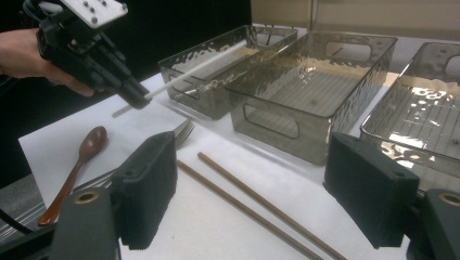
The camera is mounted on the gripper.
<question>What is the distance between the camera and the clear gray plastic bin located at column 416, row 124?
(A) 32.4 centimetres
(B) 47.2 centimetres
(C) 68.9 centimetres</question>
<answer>(A)</answer>
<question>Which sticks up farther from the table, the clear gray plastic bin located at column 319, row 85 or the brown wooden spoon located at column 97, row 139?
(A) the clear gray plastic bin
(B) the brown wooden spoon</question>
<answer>(A)</answer>
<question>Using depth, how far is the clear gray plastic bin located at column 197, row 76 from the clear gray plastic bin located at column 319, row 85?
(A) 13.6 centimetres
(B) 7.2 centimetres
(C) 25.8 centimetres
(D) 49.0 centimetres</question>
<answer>(C)</answer>
